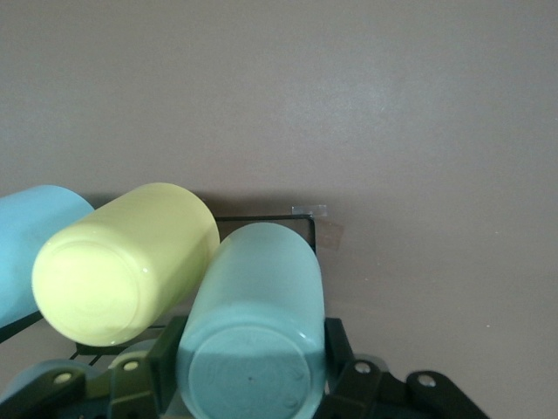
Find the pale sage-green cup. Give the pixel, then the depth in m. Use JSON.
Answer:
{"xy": [253, 332], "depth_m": 0.114}

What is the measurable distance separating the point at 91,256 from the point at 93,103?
207 mm

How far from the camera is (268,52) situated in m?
0.28

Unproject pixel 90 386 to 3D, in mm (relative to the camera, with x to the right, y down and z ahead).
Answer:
(-62, 57, 108)

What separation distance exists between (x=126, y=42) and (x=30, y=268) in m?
0.20

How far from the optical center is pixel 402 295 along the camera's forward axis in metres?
0.31

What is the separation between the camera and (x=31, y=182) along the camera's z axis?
30.5 cm

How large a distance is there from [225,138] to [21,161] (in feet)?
0.62

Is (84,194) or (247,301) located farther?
(84,194)

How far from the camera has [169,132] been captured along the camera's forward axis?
0.29 meters

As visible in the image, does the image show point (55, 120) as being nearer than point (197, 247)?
No

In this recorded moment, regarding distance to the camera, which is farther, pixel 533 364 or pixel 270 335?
pixel 533 364

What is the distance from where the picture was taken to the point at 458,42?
0.887 feet

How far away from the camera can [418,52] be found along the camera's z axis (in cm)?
27.3

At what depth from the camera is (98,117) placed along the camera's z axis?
29.3 cm

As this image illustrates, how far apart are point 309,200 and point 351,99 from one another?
9.2cm

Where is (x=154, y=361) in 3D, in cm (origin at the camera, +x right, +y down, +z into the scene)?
(-4.5, 5.4, 12.0)

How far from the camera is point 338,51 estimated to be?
0.28m
